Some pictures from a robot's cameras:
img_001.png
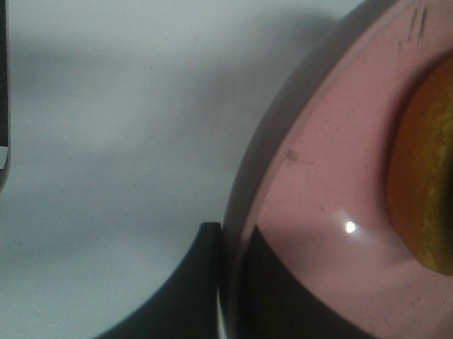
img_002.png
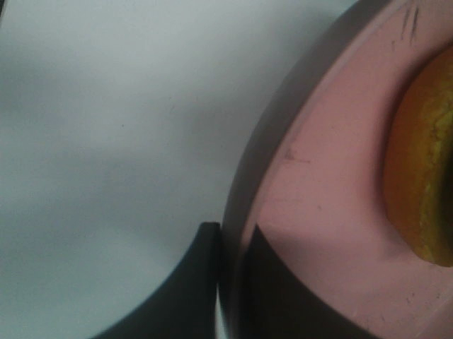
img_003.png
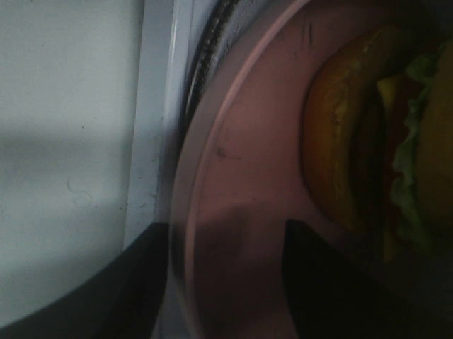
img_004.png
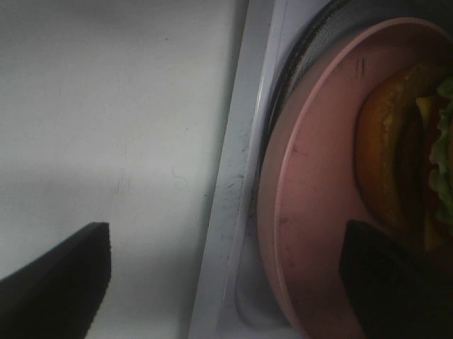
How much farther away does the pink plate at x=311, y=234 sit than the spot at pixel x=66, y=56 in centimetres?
4.0 cm
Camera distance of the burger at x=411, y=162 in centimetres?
20.5 cm
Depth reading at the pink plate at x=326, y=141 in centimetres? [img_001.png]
11.4 cm
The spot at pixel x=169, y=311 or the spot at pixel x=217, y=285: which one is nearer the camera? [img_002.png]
the spot at pixel x=169, y=311
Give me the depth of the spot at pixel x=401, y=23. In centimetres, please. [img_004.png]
20.2 cm
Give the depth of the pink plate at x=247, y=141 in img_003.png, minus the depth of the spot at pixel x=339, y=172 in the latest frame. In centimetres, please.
-7.3 cm
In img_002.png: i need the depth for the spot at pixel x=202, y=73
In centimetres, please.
20.7 cm
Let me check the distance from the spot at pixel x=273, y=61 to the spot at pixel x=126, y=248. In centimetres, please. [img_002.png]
15.0 cm
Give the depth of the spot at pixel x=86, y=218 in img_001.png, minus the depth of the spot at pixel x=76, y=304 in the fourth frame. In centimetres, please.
10.8 cm
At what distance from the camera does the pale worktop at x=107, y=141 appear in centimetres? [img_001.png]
19.2 cm
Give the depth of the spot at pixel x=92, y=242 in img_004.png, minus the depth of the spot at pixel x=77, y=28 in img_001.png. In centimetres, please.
-7.0 cm
